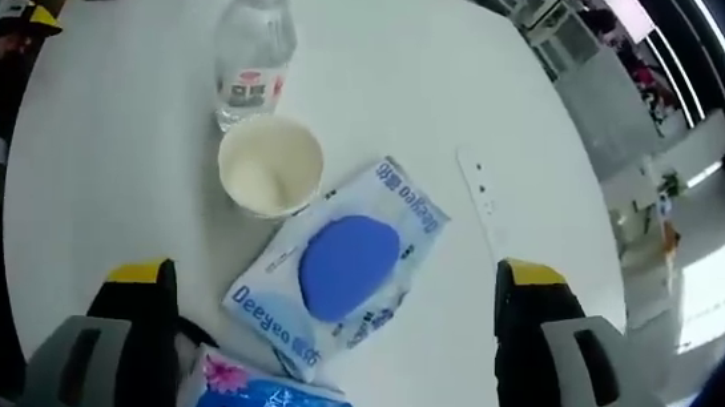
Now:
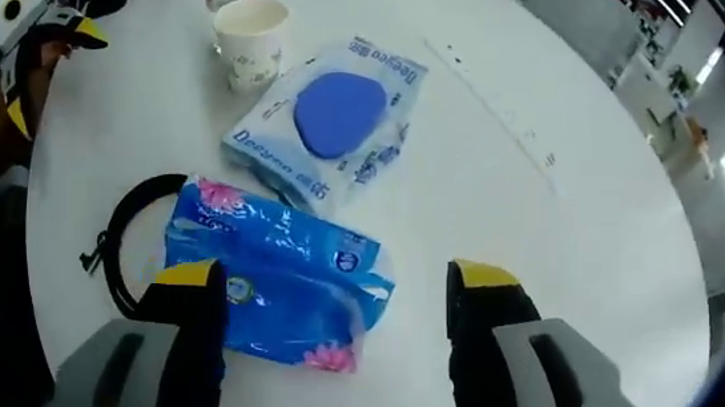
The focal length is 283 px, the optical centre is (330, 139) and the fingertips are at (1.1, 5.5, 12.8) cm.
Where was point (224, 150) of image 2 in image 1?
[221, 305]
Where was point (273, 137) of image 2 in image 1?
[274, 295]
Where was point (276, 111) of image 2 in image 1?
[281, 262]
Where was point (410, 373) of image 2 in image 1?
out of view
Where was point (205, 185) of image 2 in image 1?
[213, 371]
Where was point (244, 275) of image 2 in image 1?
out of view
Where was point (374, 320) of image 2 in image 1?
out of view
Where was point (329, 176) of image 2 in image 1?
[322, 341]
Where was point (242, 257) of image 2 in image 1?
out of view
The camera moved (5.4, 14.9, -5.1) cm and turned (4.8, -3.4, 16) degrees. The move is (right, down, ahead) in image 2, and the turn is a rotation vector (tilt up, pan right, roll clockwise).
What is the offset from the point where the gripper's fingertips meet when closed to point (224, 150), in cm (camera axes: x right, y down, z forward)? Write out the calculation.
Same point in image 1: (221, 305)
Lens distortion: too large to triangulate
Depth by eye ≈ 21.9 cm
Right of the camera ≈ -8.7 cm
Down from the camera ≈ 0.9 cm
From the fingertips = (right, down, depth) - fingertips = (-8.7, 0.9, 21.9) - (1.1, 5.5, 12.8) = (-9.8, -4.6, 9.1) cm
Between the fingers? no
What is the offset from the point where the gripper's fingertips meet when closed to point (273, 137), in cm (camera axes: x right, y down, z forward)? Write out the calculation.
Same point in image 1: (274, 295)
Lens distortion: too large to triangulate
Depth by eye ≈ 23.9 cm
Right of the camera = (x - centre x) · depth / focal length = (273 - 330) · 23.9 / 283 = -4.8 cm
Down from the camera = (y - centre y) · depth / focal length = (137 - 139) · 23.9 / 283 = -0.2 cm
From the fingertips = (right, down, depth) - fingertips = (-4.8, -0.2, 23.9) - (1.1, 5.5, 12.8) = (-5.9, -5.7, 11.1) cm
Between the fingers? no
